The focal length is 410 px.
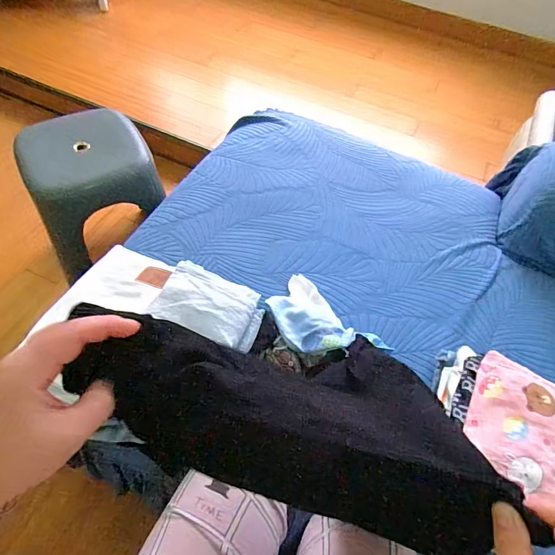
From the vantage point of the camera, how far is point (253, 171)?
106.1 cm

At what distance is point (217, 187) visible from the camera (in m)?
1.010

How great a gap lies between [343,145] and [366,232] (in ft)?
1.020

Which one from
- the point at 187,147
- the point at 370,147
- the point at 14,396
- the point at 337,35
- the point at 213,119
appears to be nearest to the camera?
the point at 14,396

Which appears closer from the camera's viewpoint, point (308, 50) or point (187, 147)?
point (187, 147)

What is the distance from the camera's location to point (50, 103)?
2.180 meters

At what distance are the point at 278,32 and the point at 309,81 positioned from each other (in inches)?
12.57

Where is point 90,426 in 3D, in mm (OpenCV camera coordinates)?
(-121, 96, 264)

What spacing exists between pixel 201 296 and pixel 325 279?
36.7 centimetres

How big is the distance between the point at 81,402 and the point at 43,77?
2337 millimetres

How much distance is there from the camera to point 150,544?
507mm

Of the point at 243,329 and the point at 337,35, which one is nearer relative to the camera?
the point at 243,329

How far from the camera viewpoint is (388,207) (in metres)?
1.052

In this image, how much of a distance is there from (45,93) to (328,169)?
1.802m

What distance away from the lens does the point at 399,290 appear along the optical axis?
91.6 cm

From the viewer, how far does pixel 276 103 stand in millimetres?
2529

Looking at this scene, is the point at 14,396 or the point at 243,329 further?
the point at 243,329

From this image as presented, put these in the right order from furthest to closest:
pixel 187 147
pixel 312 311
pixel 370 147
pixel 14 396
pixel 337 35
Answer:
pixel 337 35 > pixel 187 147 > pixel 370 147 > pixel 312 311 > pixel 14 396

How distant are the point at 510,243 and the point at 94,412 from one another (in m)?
1.036

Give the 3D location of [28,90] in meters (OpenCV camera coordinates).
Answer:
(-1.271, -0.952, 2.077)

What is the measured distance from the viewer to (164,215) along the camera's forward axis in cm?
94.3

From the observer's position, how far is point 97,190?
98.2 cm

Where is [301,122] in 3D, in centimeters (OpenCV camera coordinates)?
(7.2, -46.5, 122.3)
